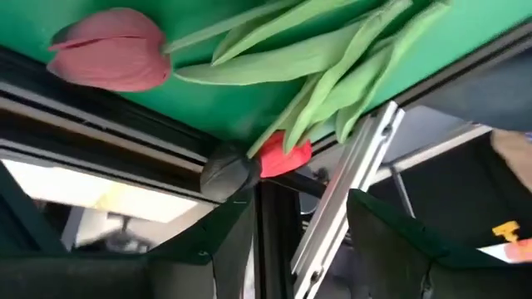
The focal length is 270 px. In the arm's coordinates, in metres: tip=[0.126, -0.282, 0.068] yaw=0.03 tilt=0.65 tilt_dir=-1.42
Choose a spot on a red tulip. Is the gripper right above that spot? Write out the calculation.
Red tulip: pixel (110, 58)
Where the gripper would land: (275, 80)
Gap right in the image ≈ -0.070 m
Gap up in the image ≈ 0.031 m
Image right, in the arm's axes = (cos(yaw), sin(yaw)) = (cos(0.03), sin(0.03)) = (1.000, 0.030)
Image up, in the arm's axes = (-sin(yaw), cos(yaw)) = (-0.030, 1.000)
Move = gap right × image right + gap up × image up = -0.070 × (1.000, 0.030) + 0.031 × (-0.030, 1.000) = (-0.071, 0.029) m
New position = tip + move = (0.126, -0.282) + (-0.071, 0.029) = (0.055, -0.253) m
Length of the move = √((-0.071)² + 0.029²) = 0.077 m
Lined up (within 0.02 m)? 0.077 ≥ 0.02, so no
